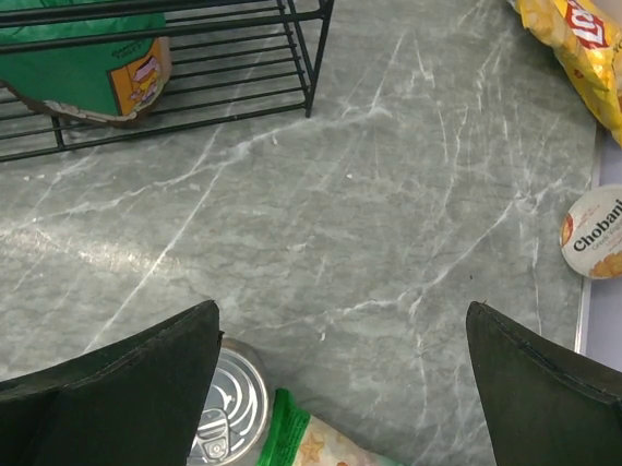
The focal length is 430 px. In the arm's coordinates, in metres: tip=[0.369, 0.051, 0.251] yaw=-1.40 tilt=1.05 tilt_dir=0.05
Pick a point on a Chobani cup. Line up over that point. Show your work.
Chobani cup: pixel (611, 231)
Going straight down, the gripper lands at: (300, 323)
Error right in the picture ≈ 0.296 m
Error up in the picture ≈ 0.089 m
Picture right, in the arm's axes = (cos(yaw), sin(yaw)) = (cos(-1.40), sin(-1.40)) = (0.170, -0.985)
Picture up, in the arm's axes = (-sin(yaw), cos(yaw)) = (0.985, 0.170)
Move = error right × picture right + error up × picture up = 0.296 × (0.170, -0.985) + 0.089 × (0.985, 0.170) = (0.138, -0.276) m
Target = tip + move = (0.369, 0.051) + (0.138, -0.276) = (0.507, -0.225) m
Length of the move = √(0.138² + (-0.276)²) = 0.309 m
Lined up before the move (within 0.02 m)? 0.309 ≥ 0.02, so no
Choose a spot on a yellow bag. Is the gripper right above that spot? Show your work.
Yellow bag: pixel (589, 60)
Going straight down, the gripper lands at: (300, 323)
Error right in the picture ≈ 0.263 m
Error up in the picture ≈ 0.247 m
Picture right, in the arm's axes = (cos(yaw), sin(yaw)) = (cos(-1.40), sin(-1.40)) = (0.170, -0.985)
Picture up, in the arm's axes = (-sin(yaw), cos(yaw)) = (0.985, 0.170)
Move = error right × picture right + error up × picture up = 0.263 × (0.170, -0.985) + 0.247 × (0.985, 0.170) = (0.288, -0.217) m
Target = tip + move = (0.369, 0.051) + (0.288, -0.217) = (0.657, -0.166) m
Length of the move = √(0.288² + (-0.217)²) = 0.361 m
Lined up (within 0.02 m)? 0.361 ≥ 0.02, so no
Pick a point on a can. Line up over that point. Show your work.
Can: pixel (224, 409)
Going straight down, the gripper lands at: (300, 323)
Error right in the picture ≈ -0.051 m
Error up in the picture ≈ -0.054 m
Picture right, in the arm's axes = (cos(yaw), sin(yaw)) = (cos(-1.40), sin(-1.40)) = (0.170, -0.985)
Picture up, in the arm's axes = (-sin(yaw), cos(yaw)) = (0.985, 0.170)
Move = error right × picture right + error up × picture up = -0.051 × (0.170, -0.985) + (-0.054) × (0.985, 0.170) = (-0.062, 0.041) m
Target = tip + move = (0.369, 0.051) + (-0.062, 0.041) = (0.307, 0.092) m
Length of the move = √((-0.062)² + 0.041²) = 0.074 m
Lined up before the move (within 0.02 m)? 0.074 ≥ 0.02, so no
